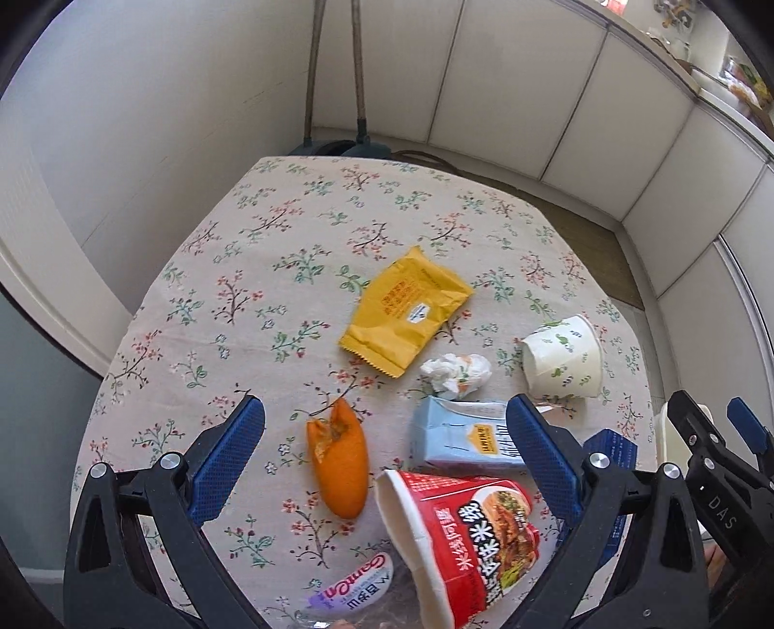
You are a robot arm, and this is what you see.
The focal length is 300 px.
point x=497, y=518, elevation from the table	67 mm.
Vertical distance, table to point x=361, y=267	0 mm.
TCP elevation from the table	99 mm.
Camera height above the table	228 mm.
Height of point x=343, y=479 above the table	22 mm.
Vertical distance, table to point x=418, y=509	70 mm.
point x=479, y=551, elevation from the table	73 mm.
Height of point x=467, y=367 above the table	23 mm.
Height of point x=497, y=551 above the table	69 mm.
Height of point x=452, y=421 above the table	25 mm.
